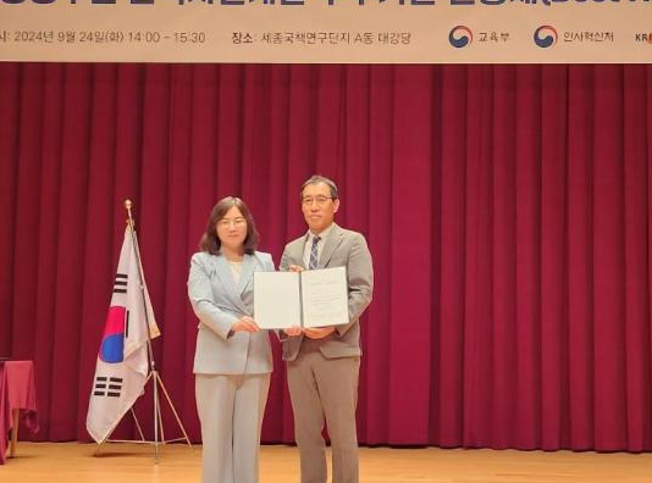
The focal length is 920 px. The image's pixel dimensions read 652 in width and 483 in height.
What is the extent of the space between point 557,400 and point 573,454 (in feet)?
1.21

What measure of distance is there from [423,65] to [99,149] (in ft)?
7.83

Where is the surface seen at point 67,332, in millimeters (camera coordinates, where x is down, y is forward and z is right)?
(642, 6445, -1822)

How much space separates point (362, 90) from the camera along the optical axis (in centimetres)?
651

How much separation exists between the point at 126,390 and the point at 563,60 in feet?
11.4

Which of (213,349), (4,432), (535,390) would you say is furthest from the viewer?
(535,390)

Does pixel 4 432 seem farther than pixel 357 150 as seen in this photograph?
No

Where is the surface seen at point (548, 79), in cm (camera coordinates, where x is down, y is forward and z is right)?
(-113, 645, 156)

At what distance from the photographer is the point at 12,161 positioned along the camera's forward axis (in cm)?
658

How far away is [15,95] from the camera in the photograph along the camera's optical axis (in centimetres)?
660

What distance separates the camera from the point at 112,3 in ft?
19.8

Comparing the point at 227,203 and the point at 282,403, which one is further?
the point at 282,403

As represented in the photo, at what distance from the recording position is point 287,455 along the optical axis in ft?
19.0

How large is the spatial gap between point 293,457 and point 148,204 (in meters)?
2.09

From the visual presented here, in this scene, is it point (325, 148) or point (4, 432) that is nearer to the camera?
point (4, 432)

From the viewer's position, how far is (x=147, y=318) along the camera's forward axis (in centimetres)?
581

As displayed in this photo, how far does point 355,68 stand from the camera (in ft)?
21.4

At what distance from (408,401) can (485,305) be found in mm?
849

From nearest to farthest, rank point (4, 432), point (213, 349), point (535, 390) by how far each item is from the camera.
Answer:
point (213, 349) → point (4, 432) → point (535, 390)

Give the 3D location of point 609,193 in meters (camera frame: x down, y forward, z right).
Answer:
(-0.33, 6.34, 1.95)

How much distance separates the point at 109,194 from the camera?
6534mm

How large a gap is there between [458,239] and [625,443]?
1.77m

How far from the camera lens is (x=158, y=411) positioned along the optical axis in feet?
19.4
